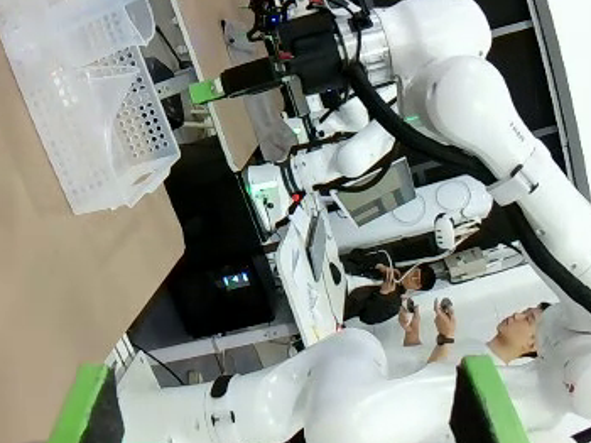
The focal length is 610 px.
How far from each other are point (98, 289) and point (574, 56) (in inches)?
175.99

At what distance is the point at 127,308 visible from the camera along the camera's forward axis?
72.1 centimetres

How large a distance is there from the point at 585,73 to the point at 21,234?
181.32 inches

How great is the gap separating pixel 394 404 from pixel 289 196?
1300mm

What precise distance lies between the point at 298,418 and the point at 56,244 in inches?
15.94

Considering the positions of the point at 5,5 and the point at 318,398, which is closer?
the point at 5,5

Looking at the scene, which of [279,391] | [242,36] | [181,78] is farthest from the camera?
[242,36]

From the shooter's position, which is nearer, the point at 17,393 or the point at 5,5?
the point at 17,393

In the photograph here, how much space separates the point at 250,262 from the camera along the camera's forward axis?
2.920 m

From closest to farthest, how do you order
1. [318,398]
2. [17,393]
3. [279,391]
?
[17,393], [318,398], [279,391]

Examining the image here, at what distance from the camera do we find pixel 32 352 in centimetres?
52.3

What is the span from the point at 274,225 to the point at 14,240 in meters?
1.521

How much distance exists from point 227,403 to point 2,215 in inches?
16.12

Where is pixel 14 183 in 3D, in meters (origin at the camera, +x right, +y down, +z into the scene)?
(-0.281, -0.037, 0.566)

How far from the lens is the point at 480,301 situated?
445.2cm

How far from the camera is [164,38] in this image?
3.875 m

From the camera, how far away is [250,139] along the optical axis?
2105 mm

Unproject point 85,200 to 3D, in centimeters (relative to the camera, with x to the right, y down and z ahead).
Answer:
(-23.8, -2.3, 66.3)

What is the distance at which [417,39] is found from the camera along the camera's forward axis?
25.81 inches

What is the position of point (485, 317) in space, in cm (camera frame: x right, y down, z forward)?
(138.0, 69.7, 426.2)

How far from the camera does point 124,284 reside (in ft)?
2.401

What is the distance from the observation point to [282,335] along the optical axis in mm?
2135

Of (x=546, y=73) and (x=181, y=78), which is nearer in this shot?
(x=181, y=78)
